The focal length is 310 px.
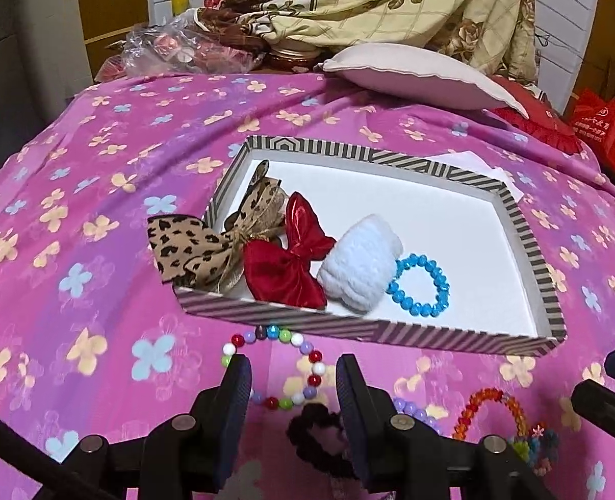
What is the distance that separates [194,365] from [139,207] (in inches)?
8.06

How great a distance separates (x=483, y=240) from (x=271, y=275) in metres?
0.248

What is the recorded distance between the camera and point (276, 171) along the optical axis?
36.7 cm

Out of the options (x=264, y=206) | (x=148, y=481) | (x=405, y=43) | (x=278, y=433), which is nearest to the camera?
(x=148, y=481)

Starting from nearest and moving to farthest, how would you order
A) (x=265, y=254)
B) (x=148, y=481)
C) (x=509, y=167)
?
(x=148, y=481) → (x=265, y=254) → (x=509, y=167)

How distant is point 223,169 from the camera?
0.369m

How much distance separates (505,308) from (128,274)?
1.178 feet

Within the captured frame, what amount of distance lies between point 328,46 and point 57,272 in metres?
0.837

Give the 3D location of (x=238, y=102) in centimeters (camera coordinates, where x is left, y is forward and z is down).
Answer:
(12.2, 52.2, -27.3)

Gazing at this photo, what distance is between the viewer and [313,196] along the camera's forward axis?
0.340 metres

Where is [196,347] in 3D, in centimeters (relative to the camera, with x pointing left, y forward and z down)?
(8.3, 21.6, 7.2)

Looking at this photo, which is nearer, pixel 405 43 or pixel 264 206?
pixel 264 206

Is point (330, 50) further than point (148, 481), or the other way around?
point (330, 50)

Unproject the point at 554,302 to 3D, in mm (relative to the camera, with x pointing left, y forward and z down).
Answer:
(-234, 226, 41)

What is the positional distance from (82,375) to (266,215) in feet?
0.668

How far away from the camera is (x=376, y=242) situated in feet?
0.760

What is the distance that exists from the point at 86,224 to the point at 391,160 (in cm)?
36.1

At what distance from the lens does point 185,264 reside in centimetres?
20.2

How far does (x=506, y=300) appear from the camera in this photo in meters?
0.265

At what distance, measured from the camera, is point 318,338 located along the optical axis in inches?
9.01

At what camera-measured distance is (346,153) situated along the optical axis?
0.363 meters

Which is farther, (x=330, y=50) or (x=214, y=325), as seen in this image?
(x=330, y=50)

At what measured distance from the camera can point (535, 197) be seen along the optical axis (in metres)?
0.416
